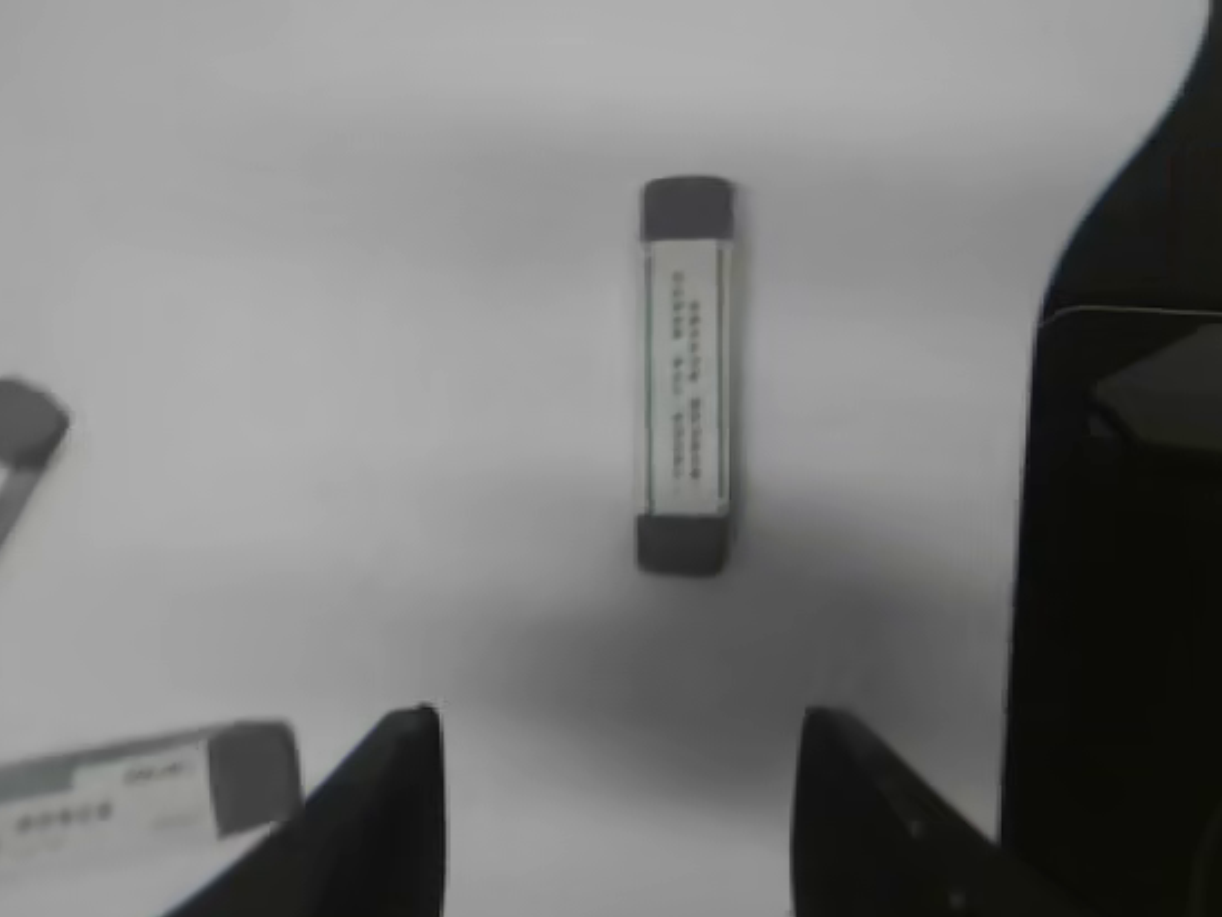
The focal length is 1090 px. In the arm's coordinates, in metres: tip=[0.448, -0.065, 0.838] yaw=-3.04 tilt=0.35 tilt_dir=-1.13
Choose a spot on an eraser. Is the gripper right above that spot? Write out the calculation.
Eraser: at (685, 378)
Going straight down, the gripper lands at: (653, 668)
Offset right in the image ~ 0.005 m
Offset up in the image ~ 0.049 m
Image right, in the arm's axes = (cos(yaw), sin(yaw)) = (cos(-3.04), sin(-3.04)) = (-0.995, -0.101)
Image up, in the arm's axes = (-sin(yaw), cos(yaw)) = (0.101, -0.995)
Move = offset right * image right + offset up * image up = 0.005 * (-0.995, -0.101) + 0.049 * (0.101, -0.995) = (0.000, -0.049) m
New position = tip + move = (0.448, -0.065) + (0.000, -0.049) = (0.448, -0.114) m
Length of the move = sqrt(0.000**2 + (-0.049)**2) = 0.049 m
Lined up (within 0.02 m)? 0.049 >= 0.02, so no
